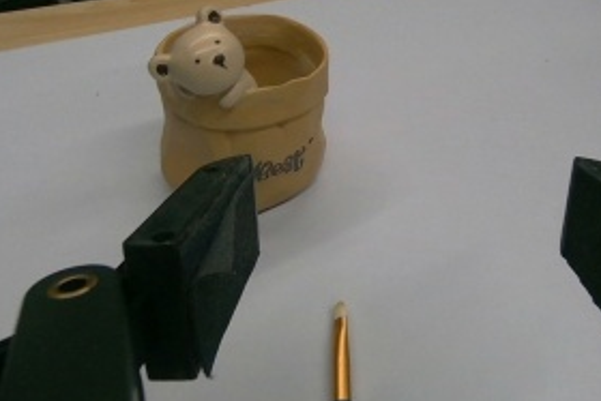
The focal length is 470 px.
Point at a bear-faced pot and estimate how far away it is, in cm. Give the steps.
Location: (241, 106)
Opposite edges: (164, 106), (322, 114)
Size in pixels = √((322 - 164)² + (114 - 106)²) = 158 px
Physical size ≈ 7.1 cm
Depth = focal length × physical size / size in pixels = 470 × 7.1 / 158 = 21.1 cm
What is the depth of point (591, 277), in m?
0.089
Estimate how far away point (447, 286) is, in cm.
22.9
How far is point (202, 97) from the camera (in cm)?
18.6
